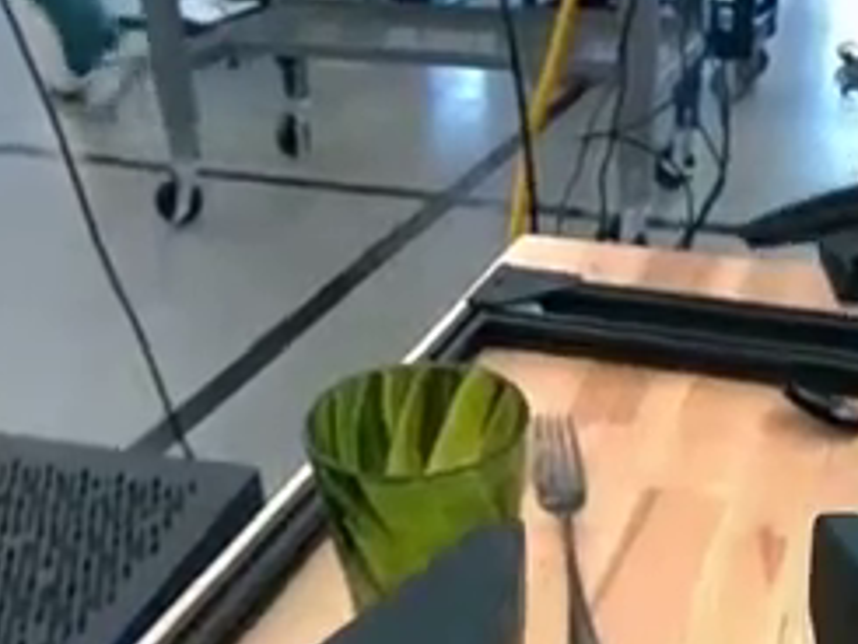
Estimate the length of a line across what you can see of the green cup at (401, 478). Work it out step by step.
Physical size ~ 8.3 cm
Opposite edges: (324, 505), (523, 436)
Apparent size = sqrt((523 - 324)**2 + (505 - 436)**2) = 211 px
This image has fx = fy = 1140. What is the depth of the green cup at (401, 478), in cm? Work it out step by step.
Distance = focal length * physical size / apparent size = 1140 * 8.3 / 211 = 44.8 cm
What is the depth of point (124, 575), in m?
0.78
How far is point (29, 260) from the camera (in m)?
2.73
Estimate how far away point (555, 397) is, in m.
0.69
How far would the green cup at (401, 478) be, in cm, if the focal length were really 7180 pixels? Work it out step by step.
Distance = focal length * physical size / apparent size = 7180 * 8.3 / 211 = 282.4 cm
